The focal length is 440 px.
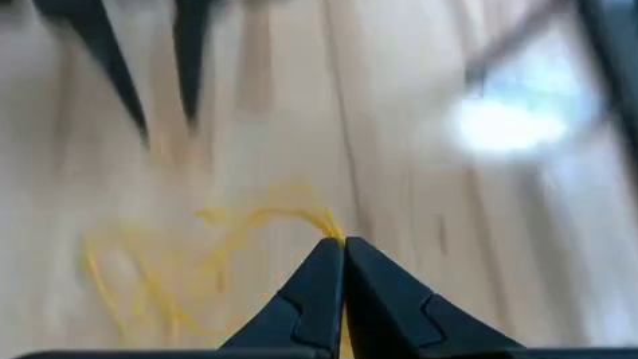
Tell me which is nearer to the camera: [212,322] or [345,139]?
[212,322]

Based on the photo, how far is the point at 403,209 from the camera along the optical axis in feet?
1.086

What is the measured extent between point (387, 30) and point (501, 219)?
0.195 m

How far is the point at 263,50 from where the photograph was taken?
0.340 meters

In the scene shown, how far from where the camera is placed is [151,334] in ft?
0.779

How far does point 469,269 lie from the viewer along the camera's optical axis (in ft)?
1.092

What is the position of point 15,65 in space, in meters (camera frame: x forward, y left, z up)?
(0.262, 0.184, 0.069)

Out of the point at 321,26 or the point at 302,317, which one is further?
the point at 321,26

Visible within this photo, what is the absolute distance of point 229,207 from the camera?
28.3 centimetres

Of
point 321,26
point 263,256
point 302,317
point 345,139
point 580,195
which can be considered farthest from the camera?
point 580,195

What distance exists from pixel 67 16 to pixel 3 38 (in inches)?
3.75

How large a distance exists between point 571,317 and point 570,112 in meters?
0.220

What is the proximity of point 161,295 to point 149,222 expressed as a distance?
44mm

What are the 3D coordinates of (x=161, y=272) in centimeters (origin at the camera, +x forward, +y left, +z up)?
(25.2, 9.2, -5.4)

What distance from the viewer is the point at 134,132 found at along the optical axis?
274 mm

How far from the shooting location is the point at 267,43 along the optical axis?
0.344 m

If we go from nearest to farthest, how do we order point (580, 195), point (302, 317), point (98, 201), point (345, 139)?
1. point (302, 317)
2. point (98, 201)
3. point (345, 139)
4. point (580, 195)

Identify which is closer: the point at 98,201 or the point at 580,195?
the point at 98,201

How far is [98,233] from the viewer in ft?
0.804

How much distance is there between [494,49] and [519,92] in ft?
0.171

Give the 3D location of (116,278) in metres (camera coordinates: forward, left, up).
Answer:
(0.241, 0.114, -0.056)

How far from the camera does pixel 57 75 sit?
269 mm

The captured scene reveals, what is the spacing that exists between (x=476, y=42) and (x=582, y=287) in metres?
0.250
